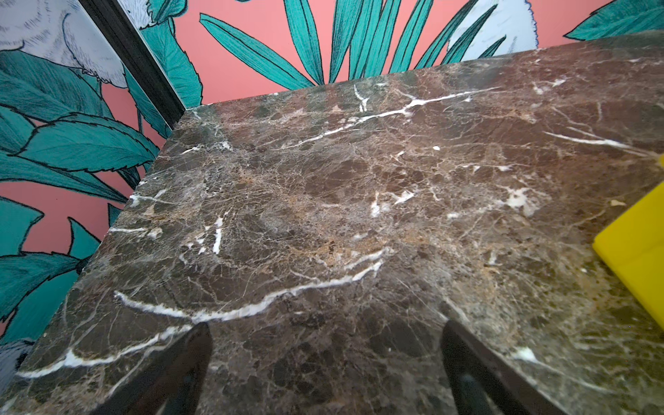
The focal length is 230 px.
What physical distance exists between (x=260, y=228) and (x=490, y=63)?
372 millimetres

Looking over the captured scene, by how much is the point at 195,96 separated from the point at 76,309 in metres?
0.344

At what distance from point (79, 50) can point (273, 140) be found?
26.6 centimetres

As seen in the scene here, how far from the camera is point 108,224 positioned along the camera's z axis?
30.6cm

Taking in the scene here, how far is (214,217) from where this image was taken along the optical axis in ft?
0.767

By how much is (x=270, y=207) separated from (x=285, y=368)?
128 mm

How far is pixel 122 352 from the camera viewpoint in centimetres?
16.8

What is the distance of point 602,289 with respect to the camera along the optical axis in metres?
0.145

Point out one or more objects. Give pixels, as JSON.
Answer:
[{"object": "bin", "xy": [635, 244]}]

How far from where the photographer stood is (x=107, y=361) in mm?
166

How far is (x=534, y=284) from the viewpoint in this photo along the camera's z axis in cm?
15.3

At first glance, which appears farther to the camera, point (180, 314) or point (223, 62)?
point (223, 62)

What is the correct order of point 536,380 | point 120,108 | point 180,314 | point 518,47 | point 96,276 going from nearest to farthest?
point 536,380 → point 180,314 → point 96,276 → point 120,108 → point 518,47

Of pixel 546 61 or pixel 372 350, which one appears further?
pixel 546 61

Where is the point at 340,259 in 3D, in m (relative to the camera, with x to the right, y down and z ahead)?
(0.012, 0.044, 0.185)

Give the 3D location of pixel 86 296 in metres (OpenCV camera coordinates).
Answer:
(-0.207, 0.078, 0.201)

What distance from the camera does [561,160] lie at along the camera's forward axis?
0.208m

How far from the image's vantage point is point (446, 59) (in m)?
0.379
